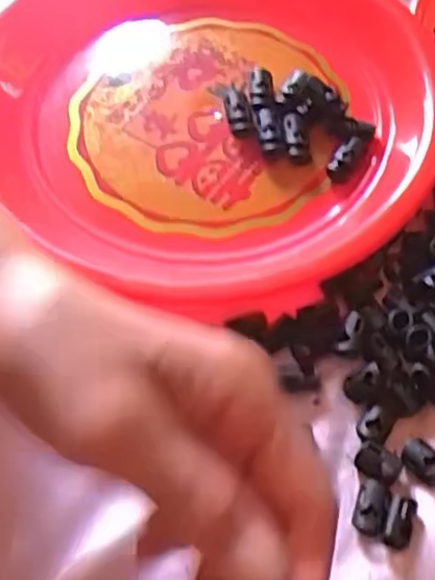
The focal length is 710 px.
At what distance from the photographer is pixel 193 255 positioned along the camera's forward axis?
0.357 metres

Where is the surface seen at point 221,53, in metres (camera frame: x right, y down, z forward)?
(0.003, -0.141, 0.420)

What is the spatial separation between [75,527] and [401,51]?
304 mm

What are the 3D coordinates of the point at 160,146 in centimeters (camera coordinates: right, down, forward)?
(-3.0, -7.8, 38.8)

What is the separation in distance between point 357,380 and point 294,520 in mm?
118

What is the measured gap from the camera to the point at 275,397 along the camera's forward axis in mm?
211

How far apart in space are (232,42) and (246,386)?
0.922 ft

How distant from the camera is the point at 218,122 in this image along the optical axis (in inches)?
15.37

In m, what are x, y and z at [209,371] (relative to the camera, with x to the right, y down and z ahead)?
(-0.002, 0.024, 0.208)

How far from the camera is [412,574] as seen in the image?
0.278 m

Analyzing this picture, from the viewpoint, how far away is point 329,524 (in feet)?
0.669

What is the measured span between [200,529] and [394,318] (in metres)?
0.160

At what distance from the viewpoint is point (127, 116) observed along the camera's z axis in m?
0.399

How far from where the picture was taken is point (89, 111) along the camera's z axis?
1.321 ft

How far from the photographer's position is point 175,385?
205 millimetres

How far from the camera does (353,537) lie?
11.40 inches

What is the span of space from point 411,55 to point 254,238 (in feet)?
0.484

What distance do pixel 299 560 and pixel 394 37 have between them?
0.314m
